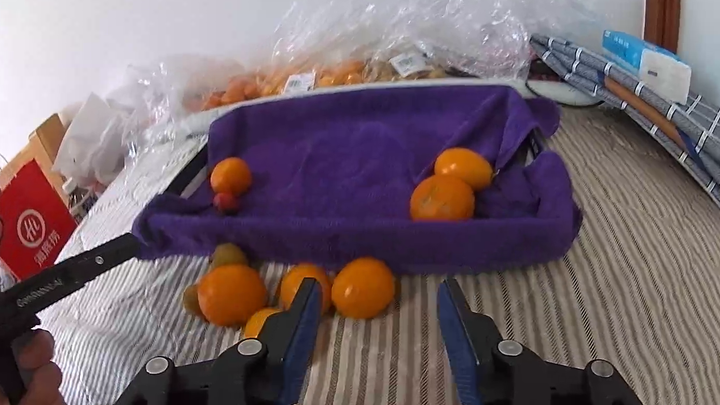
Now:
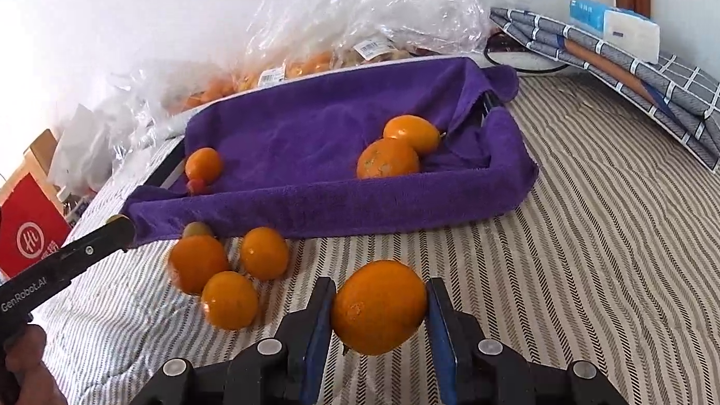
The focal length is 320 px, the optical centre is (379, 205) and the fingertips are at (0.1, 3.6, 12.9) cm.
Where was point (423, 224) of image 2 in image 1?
[476, 267]
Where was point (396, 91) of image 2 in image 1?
[437, 115]
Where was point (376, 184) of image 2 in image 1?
[437, 227]
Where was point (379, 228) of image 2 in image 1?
[431, 268]
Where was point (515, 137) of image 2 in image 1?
[565, 183]
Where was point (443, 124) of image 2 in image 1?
[491, 158]
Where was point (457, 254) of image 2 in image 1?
[511, 299]
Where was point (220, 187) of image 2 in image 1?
[250, 204]
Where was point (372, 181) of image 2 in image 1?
[431, 223]
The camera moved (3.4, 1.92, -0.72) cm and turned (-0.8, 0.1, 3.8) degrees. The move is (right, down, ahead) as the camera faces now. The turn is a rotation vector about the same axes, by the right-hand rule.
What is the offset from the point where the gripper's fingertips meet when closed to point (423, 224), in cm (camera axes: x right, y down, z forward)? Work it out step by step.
Same point in image 1: (476, 267)
Lens distortion: too large to triangulate
Depth ≈ 18.9 cm
Right of the camera = (x - centre x) × depth / focal length = (423 - 379) × 18.9 / 320 = 2.6 cm
Down from the camera = (y - centre y) × depth / focal length = (224 - 205) × 18.9 / 320 = 1.1 cm
Offset = (right, down, depth) - fingertips = (2.6, 1.1, 18.9) - (0.1, 3.6, 12.9) = (2.5, -2.5, 6.0) cm
Would closing now pinch that exact spot? no
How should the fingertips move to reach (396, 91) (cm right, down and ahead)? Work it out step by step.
Same point in image 1: (437, 115)
Lens distortion: small
Without the rotation = (437, 115) rotated by (0.8, -0.1, -3.8) degrees = (430, 107)
Shift in x = 430 - 396 = 34 px
Pixels from centre = 430 - 379 = 51 px
Depth = (focal length × move right - pixels from centre × move ahead) / shift = (320 × 3.4 - 51 × (-0.72)) / 34 = (1088 - (-36.72)) / 34 = 1124.72 / 34 = 33.1 cm
Right of the camera ≈ 1.8 cm
Down from the camera ≈ -12.4 cm
Offset = (right, down, depth) - fingertips = (1.8, -12.4, 33.1) - (0.1, 3.6, 12.9) = (1.7, -16.0, 20.2) cm
Would closing now pinch that exact spot? no
